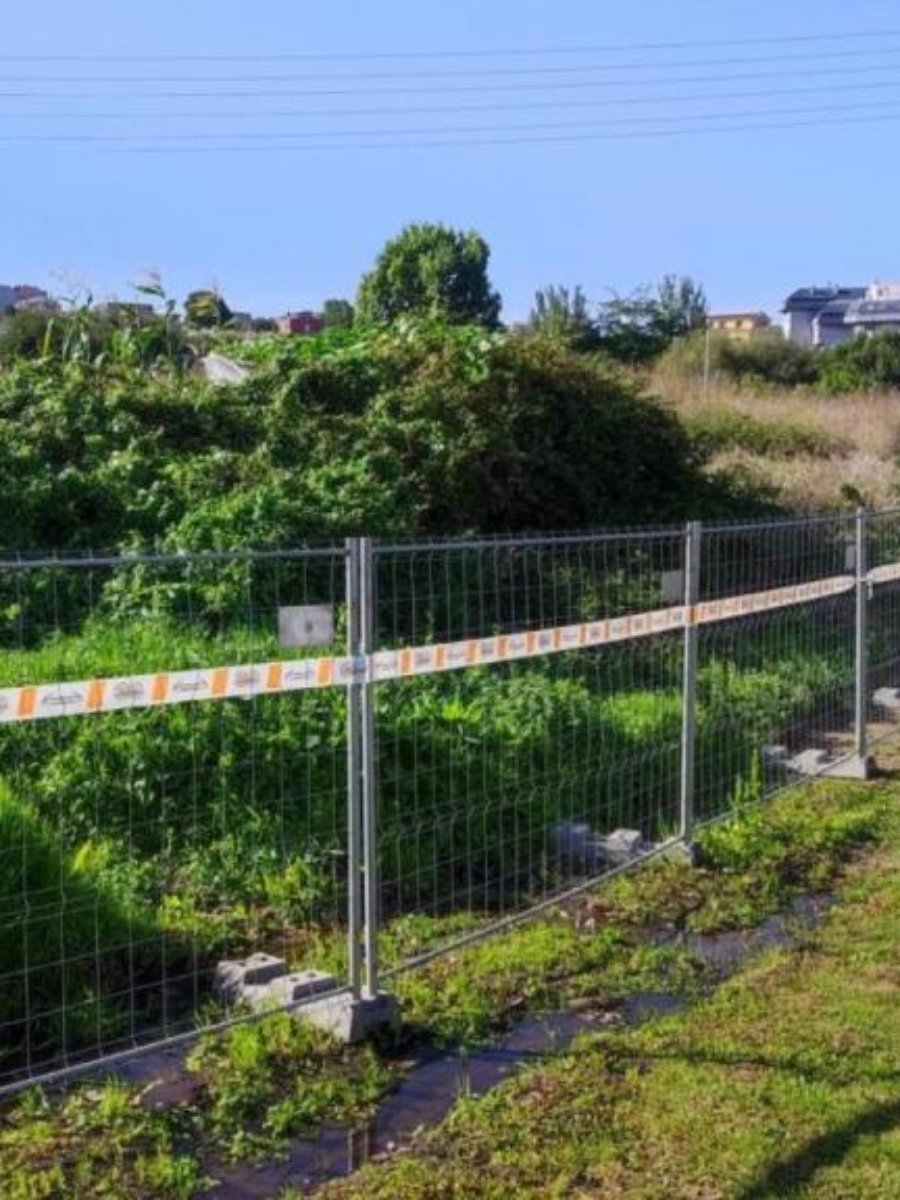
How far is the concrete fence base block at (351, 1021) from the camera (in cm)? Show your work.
Opposite edges: (292, 1014), (397, 1013)
Actual size ≈ 34.7 cm
Size in pixels = √((397 - 292)² + (1014 - 1013)²) = 105 px
Focal length ≈ 1630 px
Depth = focal length × actual size / size in pixels = 1630 × 34.7 / 105 = 538.7 cm
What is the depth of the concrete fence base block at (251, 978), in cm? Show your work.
Opposite edges: (215, 983), (289, 967)
Actual size ≈ 27.0 cm
Size in pixels = √((289 - 215)² + (983 - 967)²) = 76 px
Depth = focal length × actual size / size in pixels = 1630 × 27.0 / 76 = 579.1 cm
